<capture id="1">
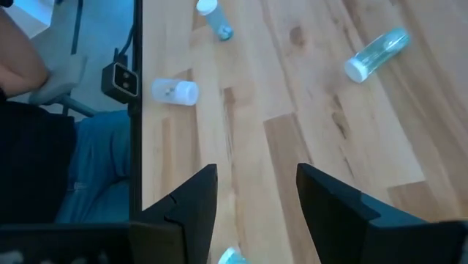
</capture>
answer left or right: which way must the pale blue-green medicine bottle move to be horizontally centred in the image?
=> left
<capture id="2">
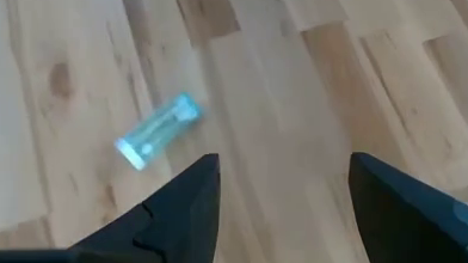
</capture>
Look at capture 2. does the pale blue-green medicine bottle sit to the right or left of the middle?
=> left
